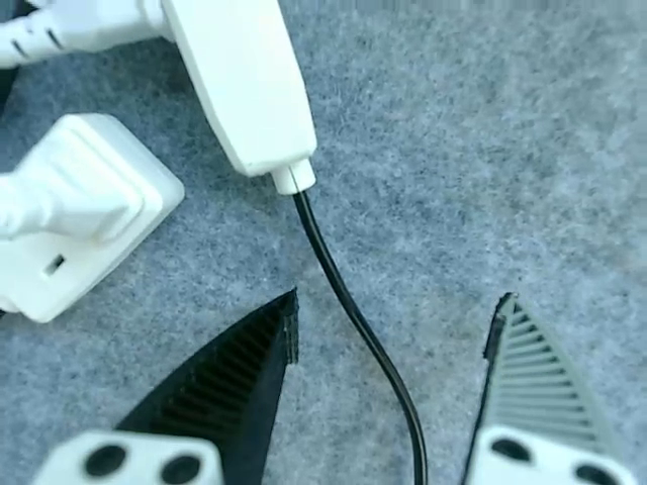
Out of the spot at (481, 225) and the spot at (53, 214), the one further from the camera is the spot at (481, 225).
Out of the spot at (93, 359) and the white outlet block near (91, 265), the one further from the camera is the spot at (93, 359).
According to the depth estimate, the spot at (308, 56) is 12 centimeters from the camera.
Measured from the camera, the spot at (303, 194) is 11 centimeters away.
